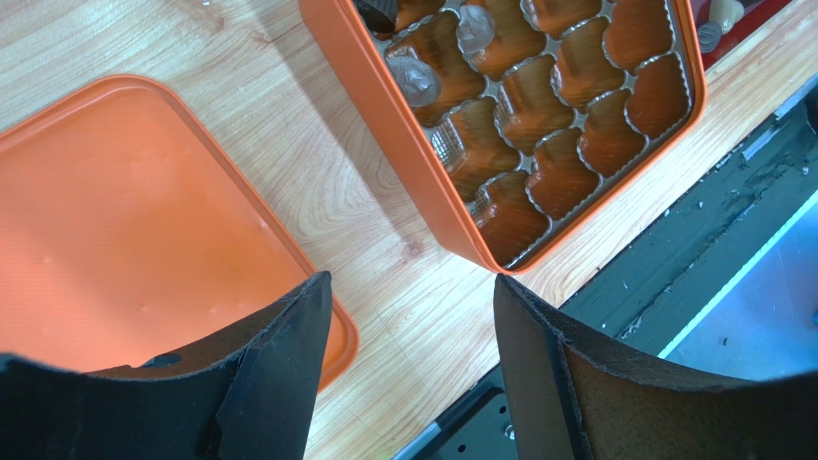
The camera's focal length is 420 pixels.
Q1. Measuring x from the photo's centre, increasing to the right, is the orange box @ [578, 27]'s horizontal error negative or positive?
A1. positive

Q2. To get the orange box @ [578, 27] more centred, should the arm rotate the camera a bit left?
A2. no

